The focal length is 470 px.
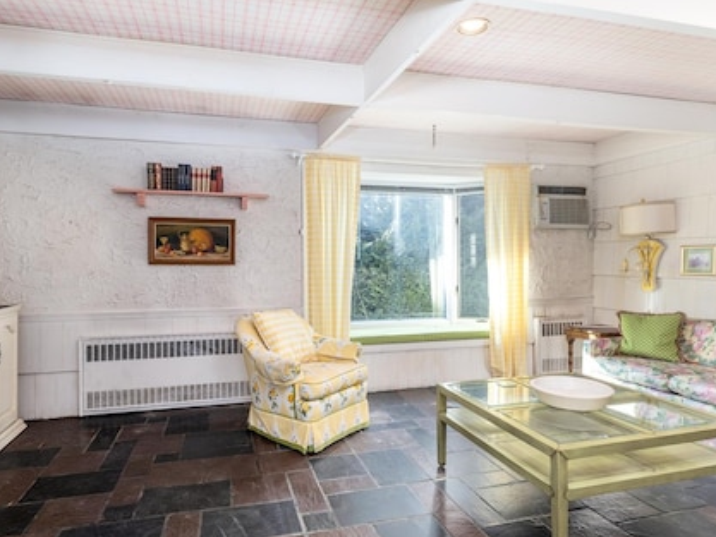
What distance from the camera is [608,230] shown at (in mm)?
4741

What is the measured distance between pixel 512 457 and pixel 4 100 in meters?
4.06

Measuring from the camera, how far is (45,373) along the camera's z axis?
3.43 m

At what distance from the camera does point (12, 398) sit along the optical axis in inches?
123

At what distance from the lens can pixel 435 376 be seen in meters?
4.46

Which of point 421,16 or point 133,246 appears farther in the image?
point 133,246

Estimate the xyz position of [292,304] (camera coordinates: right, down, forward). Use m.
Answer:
(-0.58, 0.32, 4.02)

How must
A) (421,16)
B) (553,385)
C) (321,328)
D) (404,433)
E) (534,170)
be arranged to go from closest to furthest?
(421,16) < (553,385) < (404,433) < (321,328) < (534,170)

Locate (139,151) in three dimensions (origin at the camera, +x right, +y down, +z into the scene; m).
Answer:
(-1.74, -0.93, 3.65)

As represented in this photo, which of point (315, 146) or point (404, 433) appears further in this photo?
point (315, 146)

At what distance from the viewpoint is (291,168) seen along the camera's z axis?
4.01m

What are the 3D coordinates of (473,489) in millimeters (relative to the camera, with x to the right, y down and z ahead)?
(603, 1177, 2493)

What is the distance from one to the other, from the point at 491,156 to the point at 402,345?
1.98 meters

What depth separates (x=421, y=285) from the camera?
4997 mm

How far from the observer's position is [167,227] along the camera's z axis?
12.1 feet

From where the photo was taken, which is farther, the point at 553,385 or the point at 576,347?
the point at 576,347

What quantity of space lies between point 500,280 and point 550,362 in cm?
103

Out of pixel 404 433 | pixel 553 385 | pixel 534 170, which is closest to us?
pixel 553 385

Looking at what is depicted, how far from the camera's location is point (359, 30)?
241 cm

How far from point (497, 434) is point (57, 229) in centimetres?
339

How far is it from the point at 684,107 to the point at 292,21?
307 cm

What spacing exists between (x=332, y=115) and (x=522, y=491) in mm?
2820

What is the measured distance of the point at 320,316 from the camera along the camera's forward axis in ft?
13.2
